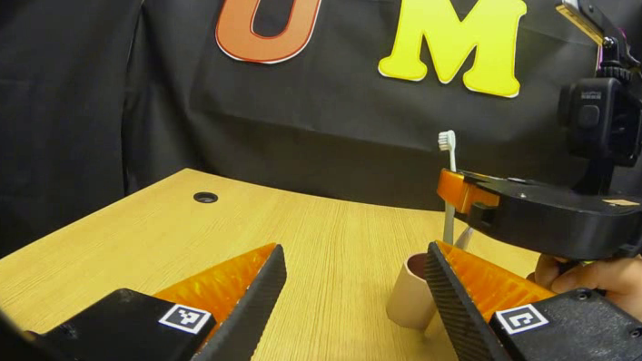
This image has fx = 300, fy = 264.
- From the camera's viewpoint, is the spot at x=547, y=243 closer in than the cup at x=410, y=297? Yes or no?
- yes
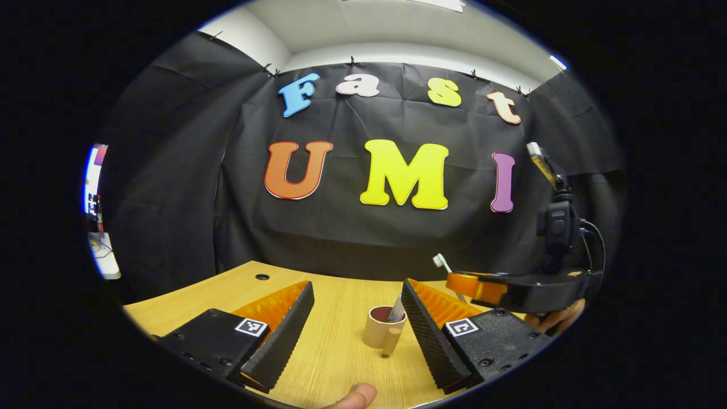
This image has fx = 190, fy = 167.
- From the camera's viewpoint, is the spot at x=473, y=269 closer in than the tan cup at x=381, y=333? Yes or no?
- no
